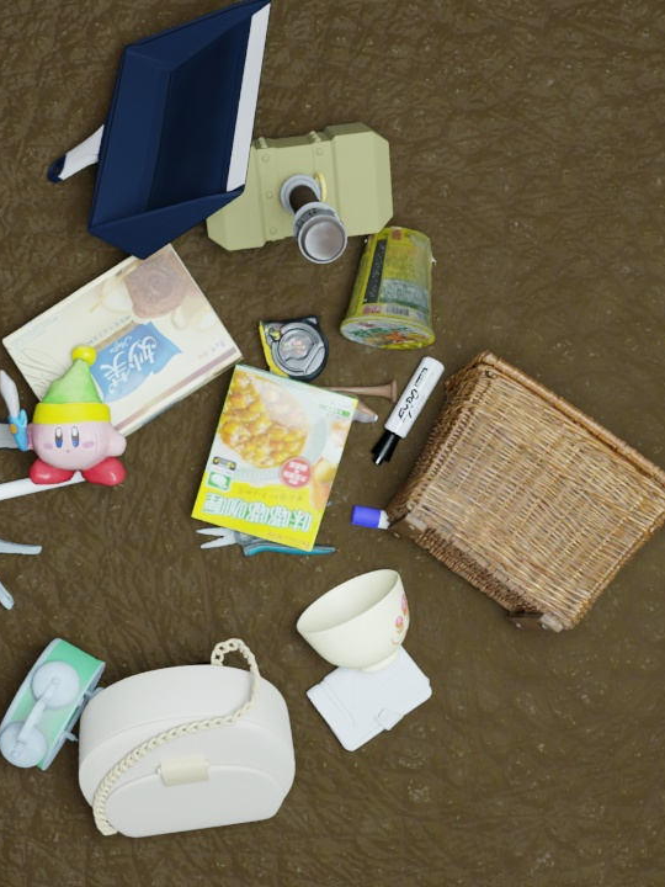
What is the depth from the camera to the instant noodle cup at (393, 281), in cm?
118.4
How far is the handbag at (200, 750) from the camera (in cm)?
113.2
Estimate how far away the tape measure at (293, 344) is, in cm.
120.5
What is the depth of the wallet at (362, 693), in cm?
119.8
